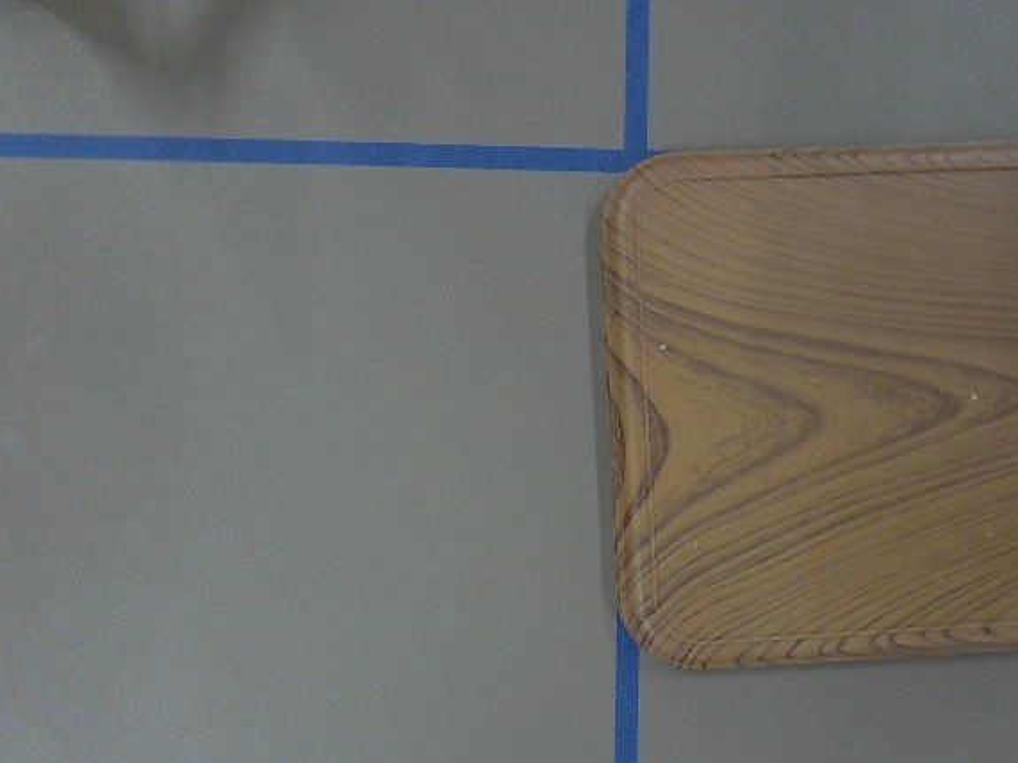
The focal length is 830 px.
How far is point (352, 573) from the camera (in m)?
0.353
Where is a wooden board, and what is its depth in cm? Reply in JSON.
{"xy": [853, 334], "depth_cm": 34.8}
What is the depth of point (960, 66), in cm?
36.0
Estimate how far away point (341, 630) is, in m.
0.353
